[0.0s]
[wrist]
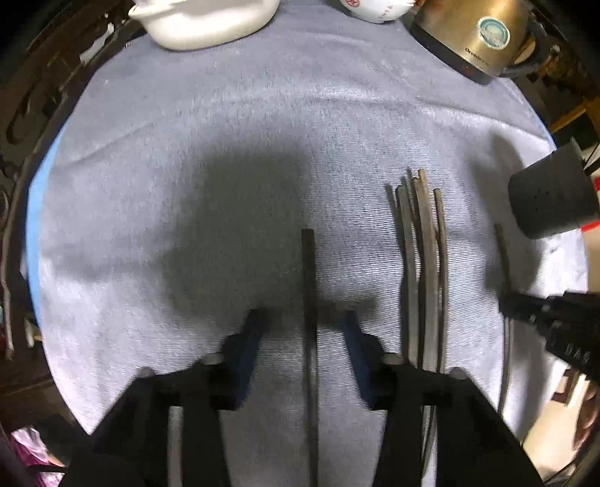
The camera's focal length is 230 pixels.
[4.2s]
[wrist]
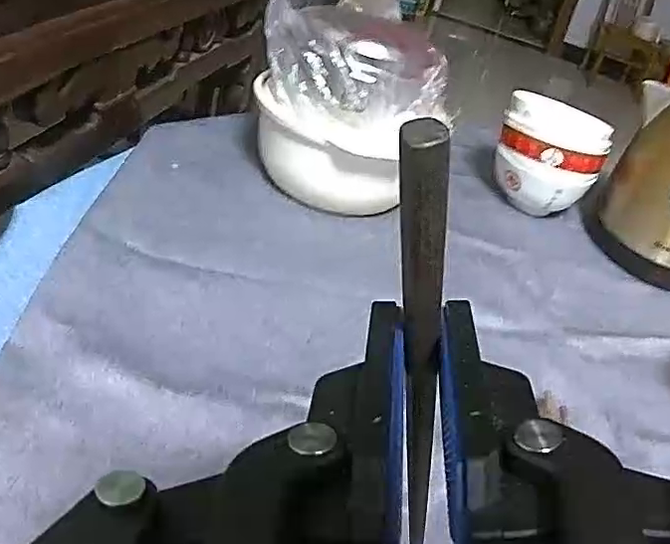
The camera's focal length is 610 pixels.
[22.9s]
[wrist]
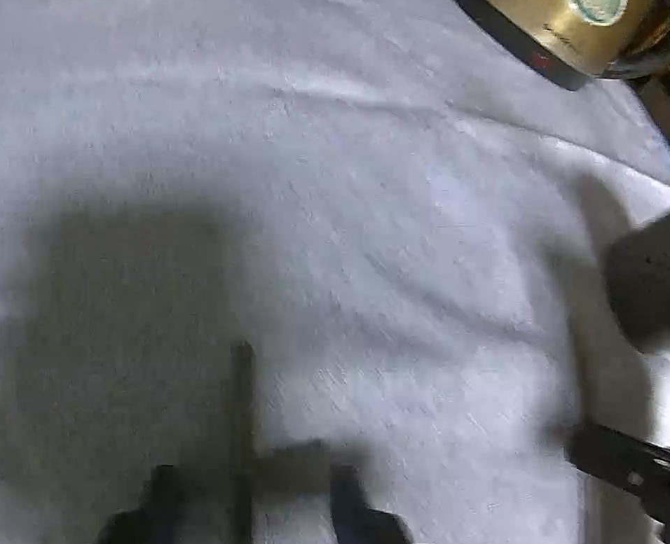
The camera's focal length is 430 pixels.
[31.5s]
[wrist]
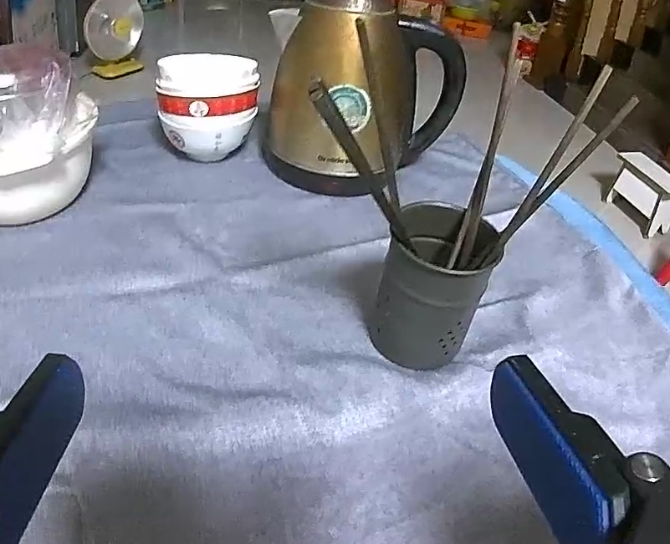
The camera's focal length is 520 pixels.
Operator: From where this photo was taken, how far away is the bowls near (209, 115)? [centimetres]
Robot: 50.8 cm
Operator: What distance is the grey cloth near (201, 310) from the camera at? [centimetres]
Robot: 39.6 cm
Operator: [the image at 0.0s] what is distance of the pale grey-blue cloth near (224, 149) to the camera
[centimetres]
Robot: 13.7 cm
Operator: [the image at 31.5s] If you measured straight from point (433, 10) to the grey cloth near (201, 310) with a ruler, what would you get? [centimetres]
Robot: 417.3 cm
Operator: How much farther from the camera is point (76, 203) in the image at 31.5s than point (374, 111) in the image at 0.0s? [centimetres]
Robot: 33.0 cm
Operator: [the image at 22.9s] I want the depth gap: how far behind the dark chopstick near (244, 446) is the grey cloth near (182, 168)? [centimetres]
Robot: 3.9 cm
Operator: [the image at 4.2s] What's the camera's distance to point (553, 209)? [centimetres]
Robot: 61.3 cm
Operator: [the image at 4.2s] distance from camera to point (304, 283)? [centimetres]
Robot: 45.3 cm
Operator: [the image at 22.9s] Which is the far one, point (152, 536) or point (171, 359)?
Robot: point (171, 359)
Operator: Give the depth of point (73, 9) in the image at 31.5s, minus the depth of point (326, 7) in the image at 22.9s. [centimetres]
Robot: 198.6 cm
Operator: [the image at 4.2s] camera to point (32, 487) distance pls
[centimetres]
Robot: 26.6 cm
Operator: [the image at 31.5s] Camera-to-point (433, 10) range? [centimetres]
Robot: 382.4 cm
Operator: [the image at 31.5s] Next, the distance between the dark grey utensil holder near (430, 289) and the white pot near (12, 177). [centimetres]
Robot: 36.5 cm
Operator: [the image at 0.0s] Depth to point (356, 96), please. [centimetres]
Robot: 15.2 cm
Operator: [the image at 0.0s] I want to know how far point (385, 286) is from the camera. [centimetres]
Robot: 13.0 cm
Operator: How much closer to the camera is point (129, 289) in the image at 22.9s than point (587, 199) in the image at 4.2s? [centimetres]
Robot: 54.7 cm
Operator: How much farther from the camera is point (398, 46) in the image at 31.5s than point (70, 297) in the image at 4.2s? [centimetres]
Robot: 11.5 cm
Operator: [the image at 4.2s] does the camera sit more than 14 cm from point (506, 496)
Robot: nope
